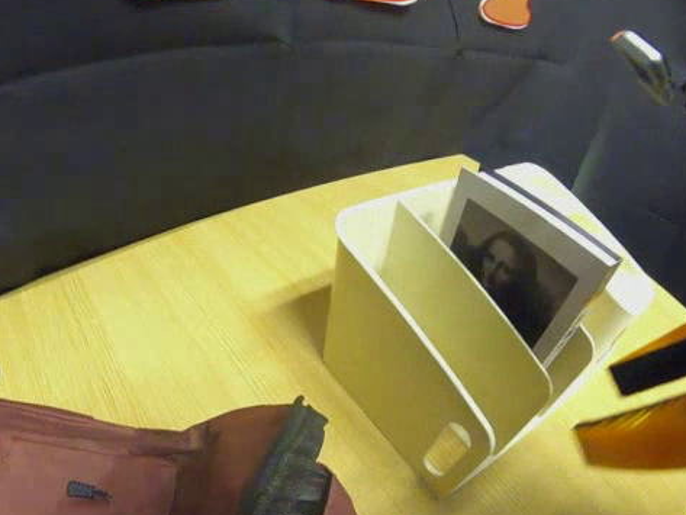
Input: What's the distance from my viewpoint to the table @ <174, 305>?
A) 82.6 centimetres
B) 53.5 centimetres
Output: B)
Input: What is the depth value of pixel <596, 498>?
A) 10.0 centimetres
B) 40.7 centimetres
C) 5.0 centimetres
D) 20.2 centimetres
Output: B)
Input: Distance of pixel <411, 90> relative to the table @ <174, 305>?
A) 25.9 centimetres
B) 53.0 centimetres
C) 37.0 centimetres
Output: B)
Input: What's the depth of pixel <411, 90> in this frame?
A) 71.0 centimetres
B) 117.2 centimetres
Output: A)
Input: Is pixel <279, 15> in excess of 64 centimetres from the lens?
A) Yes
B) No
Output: B)
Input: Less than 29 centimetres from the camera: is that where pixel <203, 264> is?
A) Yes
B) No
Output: B)
